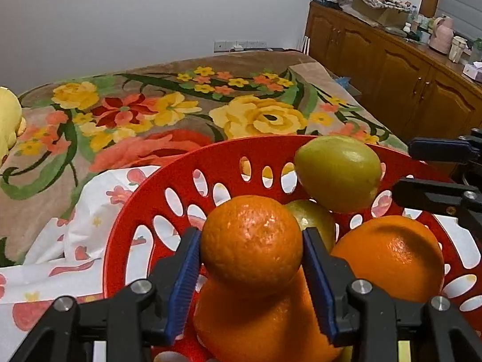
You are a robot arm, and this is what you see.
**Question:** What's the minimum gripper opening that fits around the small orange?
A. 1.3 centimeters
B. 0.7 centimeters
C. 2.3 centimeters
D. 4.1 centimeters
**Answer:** D.

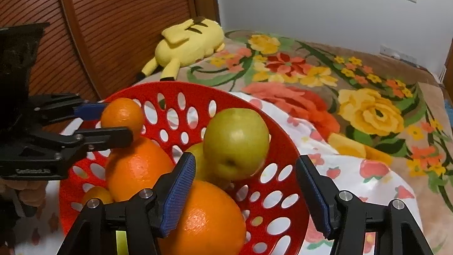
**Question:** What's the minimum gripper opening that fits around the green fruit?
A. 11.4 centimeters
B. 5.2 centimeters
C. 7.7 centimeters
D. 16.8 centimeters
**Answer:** B.

